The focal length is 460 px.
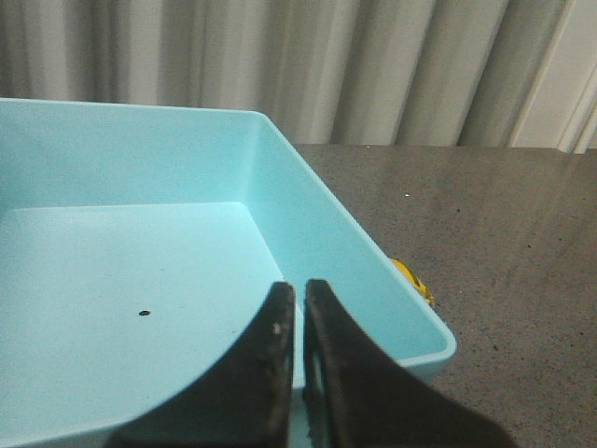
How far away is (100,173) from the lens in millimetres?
412

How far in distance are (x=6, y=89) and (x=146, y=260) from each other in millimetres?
341

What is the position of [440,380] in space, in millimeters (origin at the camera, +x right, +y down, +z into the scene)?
(101, 125, 331)

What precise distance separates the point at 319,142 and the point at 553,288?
0.380m

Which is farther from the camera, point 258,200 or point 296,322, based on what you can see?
point 258,200

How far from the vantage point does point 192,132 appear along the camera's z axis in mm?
421

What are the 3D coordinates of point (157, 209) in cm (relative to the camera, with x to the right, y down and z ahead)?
(-13.5, 0.4, 44.0)

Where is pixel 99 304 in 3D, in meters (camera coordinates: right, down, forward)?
(-0.141, 0.070, 0.327)

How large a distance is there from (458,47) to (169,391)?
661 mm

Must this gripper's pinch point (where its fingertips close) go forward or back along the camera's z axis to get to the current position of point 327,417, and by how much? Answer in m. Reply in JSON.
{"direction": "back", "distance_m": 0.053}

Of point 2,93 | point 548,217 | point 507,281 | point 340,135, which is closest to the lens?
point 507,281

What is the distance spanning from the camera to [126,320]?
0.318m

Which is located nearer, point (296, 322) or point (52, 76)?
point (296, 322)

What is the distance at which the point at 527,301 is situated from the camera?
437mm

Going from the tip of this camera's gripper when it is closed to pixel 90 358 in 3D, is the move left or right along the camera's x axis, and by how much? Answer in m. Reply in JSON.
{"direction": "left", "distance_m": 0.129}

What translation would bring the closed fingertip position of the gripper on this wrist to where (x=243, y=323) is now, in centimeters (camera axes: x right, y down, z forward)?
(-4.0, 5.3, 21.9)

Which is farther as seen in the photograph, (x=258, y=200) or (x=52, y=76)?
(x=52, y=76)

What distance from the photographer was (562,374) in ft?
1.180

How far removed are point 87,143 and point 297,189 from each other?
0.613ft

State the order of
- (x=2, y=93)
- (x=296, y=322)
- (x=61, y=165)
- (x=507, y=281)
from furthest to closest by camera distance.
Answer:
(x=2, y=93) → (x=507, y=281) → (x=61, y=165) → (x=296, y=322)

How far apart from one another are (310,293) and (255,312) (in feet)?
0.826

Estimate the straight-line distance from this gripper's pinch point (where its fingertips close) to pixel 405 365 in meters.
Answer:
0.099

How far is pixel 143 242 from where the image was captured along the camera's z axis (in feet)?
1.298

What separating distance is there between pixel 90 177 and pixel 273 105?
0.335m

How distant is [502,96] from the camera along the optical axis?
80.8cm

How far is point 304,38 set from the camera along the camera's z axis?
25.71 inches

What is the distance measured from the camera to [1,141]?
1.220ft
